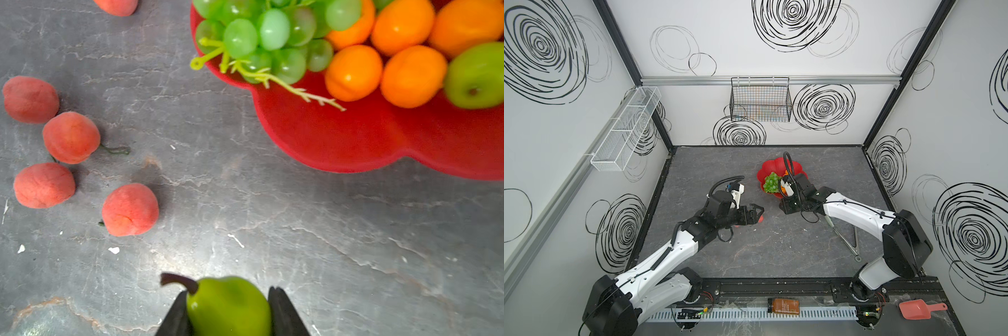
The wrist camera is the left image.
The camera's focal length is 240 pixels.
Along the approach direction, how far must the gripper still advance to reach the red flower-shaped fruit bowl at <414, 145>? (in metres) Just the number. 0.052
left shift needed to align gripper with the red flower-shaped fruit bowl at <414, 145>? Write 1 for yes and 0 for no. 0
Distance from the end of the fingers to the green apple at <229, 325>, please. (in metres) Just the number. 0.022
